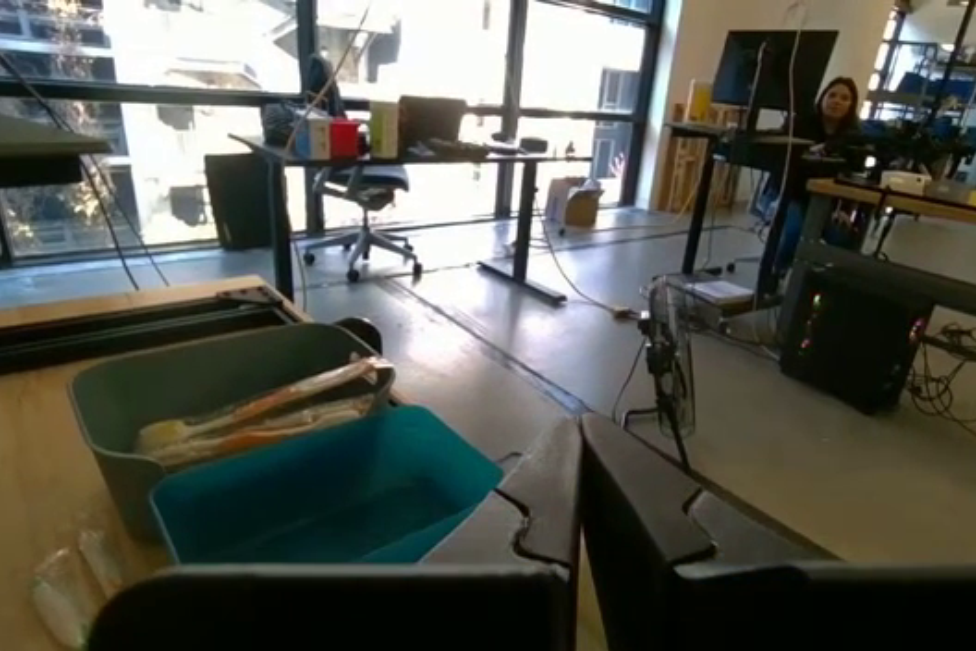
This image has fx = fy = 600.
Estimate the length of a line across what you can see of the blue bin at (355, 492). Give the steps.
Actual span ≈ 20.1 cm
Edge pixels: (170, 553), (490, 460)
Span in the image = √((490 − 170)² + (553 − 460)²) = 333 px
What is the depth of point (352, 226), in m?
3.664
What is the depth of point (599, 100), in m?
4.920
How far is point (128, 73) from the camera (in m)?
2.920
